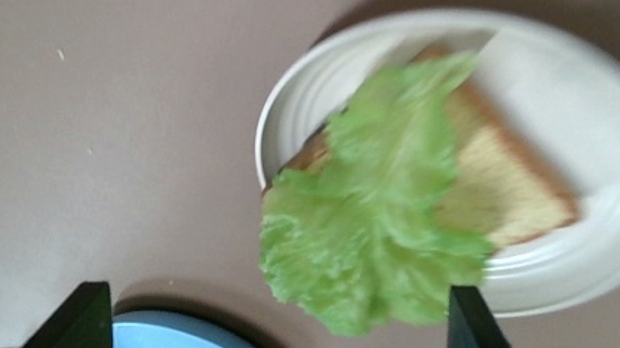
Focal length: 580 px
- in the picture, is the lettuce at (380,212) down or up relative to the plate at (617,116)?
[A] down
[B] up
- A
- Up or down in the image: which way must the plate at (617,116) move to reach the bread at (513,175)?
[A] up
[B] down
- B
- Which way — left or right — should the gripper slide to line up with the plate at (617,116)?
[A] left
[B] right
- B
